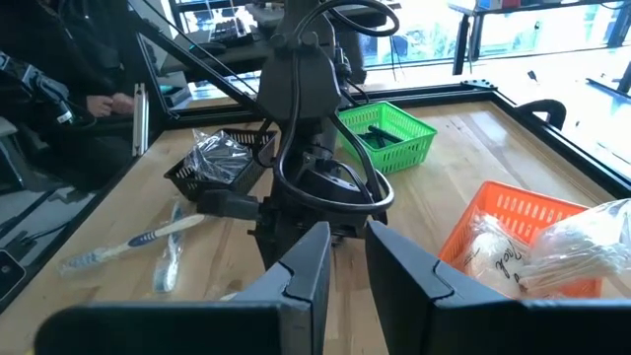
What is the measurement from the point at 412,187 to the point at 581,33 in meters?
3.832

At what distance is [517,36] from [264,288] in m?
3.904

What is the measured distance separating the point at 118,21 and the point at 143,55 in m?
0.066

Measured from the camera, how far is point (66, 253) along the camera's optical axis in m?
0.400

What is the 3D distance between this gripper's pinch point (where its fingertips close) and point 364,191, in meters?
0.162

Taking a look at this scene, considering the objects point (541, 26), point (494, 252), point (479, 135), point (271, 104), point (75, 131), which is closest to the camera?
point (271, 104)

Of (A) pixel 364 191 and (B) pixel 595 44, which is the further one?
(B) pixel 595 44

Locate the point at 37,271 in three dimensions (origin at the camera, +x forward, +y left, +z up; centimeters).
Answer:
(37.8, 34.1, -11.4)

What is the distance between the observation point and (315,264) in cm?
7.2

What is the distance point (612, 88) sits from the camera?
2663 mm

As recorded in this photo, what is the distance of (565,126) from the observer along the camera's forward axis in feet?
1.869

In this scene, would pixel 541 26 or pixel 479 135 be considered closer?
pixel 479 135

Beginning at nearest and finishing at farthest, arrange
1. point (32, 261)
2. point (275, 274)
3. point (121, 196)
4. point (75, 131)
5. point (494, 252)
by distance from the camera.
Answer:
1. point (275, 274)
2. point (494, 252)
3. point (32, 261)
4. point (121, 196)
5. point (75, 131)

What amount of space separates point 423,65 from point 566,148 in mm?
3181

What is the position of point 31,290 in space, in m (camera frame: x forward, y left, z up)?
(0.357, 0.329, -0.129)

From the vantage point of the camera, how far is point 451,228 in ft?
1.252

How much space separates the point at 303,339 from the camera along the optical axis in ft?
0.160

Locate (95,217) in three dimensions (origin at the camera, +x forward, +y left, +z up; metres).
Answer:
(0.459, 0.331, -0.059)

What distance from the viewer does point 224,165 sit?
446 millimetres

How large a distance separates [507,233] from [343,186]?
0.178 meters

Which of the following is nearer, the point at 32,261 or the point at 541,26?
the point at 32,261

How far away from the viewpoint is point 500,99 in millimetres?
650

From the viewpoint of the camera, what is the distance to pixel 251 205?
265 mm

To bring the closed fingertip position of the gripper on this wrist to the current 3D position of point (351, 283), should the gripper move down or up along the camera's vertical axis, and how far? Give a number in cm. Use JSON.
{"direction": "down", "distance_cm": 9.2}

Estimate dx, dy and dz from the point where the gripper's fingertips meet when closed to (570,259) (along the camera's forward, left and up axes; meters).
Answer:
(0.137, -0.184, -0.046)

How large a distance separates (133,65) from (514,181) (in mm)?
699

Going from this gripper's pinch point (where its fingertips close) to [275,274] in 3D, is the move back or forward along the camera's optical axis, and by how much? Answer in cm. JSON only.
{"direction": "back", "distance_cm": 4.2}
